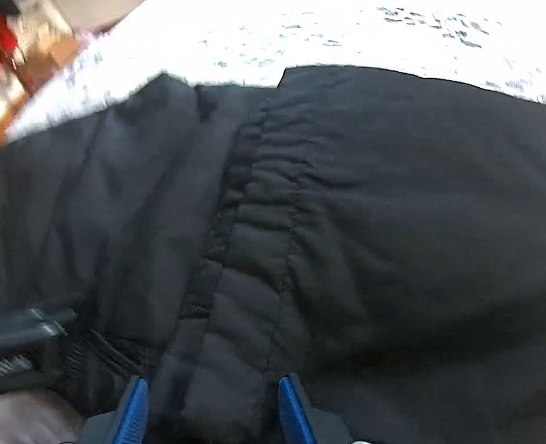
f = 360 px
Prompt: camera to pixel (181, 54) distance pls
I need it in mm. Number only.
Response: 445

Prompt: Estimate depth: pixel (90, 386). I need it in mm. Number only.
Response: 141

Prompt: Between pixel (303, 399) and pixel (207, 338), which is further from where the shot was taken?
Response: pixel (207, 338)

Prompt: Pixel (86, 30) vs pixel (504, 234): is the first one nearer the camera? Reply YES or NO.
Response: NO

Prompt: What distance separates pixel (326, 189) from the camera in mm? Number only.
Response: 154

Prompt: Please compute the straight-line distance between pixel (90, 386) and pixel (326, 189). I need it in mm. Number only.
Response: 142

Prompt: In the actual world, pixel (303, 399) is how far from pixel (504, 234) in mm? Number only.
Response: 99

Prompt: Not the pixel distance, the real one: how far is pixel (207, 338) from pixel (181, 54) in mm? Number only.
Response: 428

